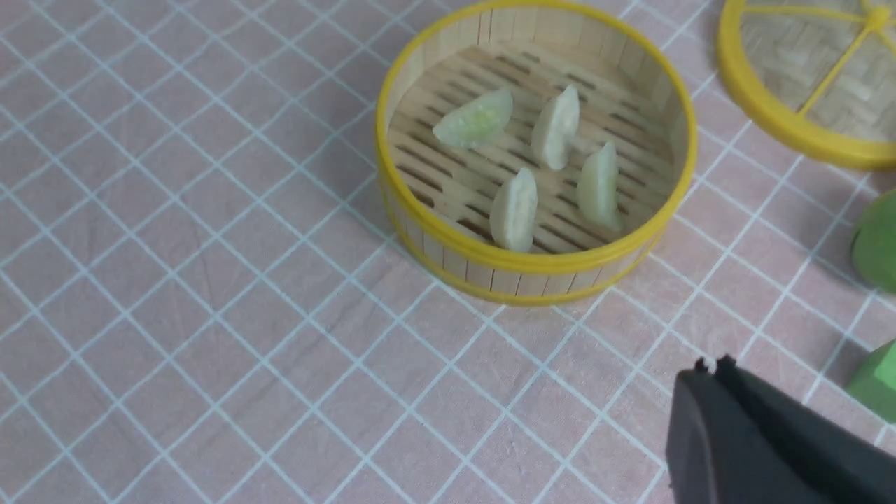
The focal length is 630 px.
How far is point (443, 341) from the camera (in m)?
0.44
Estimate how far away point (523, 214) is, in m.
0.43
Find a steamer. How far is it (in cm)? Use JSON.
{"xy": [532, 270], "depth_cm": 39.7}
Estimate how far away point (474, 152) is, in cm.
46.5
